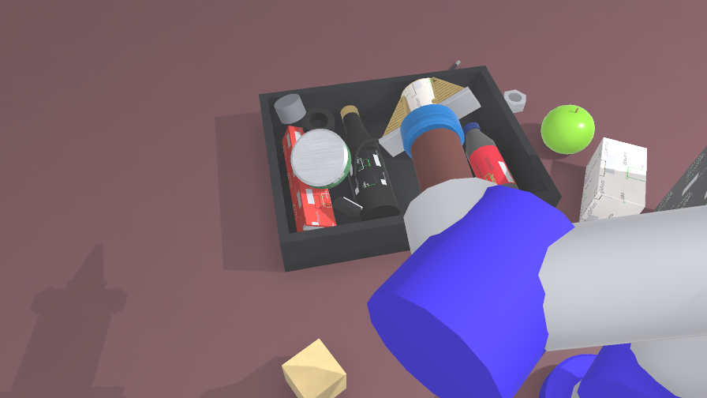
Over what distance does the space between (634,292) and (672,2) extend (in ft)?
3.826

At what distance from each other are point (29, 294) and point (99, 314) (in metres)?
0.110

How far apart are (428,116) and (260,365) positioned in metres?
0.400

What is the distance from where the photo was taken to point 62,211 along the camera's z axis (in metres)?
0.776

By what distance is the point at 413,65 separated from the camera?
1003 mm

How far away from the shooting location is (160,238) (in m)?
0.747

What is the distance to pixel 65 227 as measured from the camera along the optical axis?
75.8 centimetres

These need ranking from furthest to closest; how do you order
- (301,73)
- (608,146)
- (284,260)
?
(301,73)
(608,146)
(284,260)

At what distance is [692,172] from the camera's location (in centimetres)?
67.5

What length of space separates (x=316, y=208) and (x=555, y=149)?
41.7 cm

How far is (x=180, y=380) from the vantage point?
621mm

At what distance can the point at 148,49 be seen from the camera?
3.369ft

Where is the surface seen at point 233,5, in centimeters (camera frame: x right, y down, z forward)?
(-27.0, -43.7, 112.9)

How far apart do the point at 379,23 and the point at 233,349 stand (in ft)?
2.494

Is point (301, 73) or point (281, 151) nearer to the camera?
point (281, 151)

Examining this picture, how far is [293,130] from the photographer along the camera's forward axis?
81.6cm

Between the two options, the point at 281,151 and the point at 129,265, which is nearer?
the point at 129,265

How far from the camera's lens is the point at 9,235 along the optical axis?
74.7 cm

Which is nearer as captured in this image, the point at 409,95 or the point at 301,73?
the point at 409,95

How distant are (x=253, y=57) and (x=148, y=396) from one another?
2.190 feet

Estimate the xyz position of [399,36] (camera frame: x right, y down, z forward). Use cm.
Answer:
(9.8, -34.4, 106.3)

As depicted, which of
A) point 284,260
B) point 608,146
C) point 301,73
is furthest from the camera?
point 301,73

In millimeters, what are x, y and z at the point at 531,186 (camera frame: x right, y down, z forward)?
(271, -19, 763)
